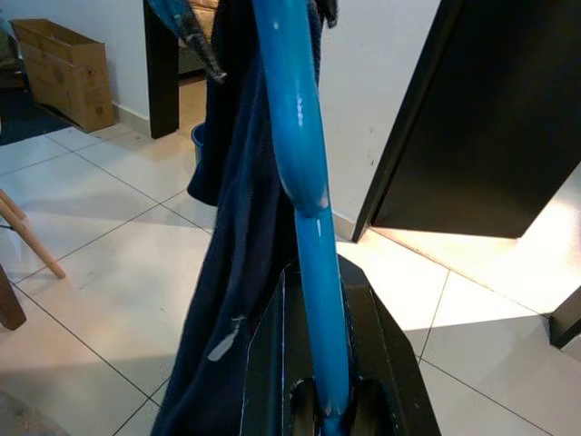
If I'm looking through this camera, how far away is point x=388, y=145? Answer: about 1204 millimetres
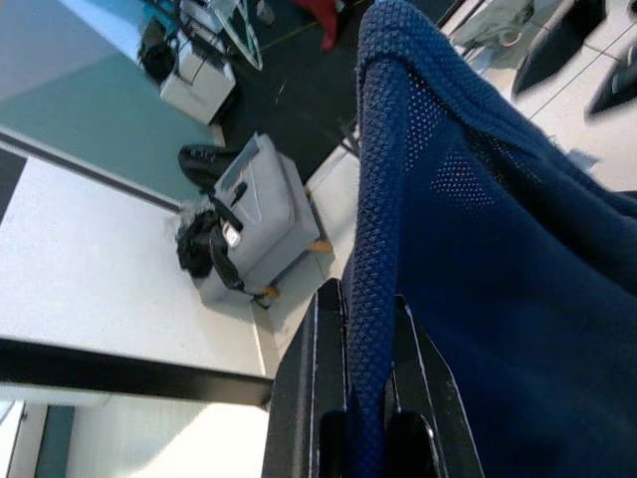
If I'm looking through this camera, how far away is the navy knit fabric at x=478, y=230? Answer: about 106 millimetres
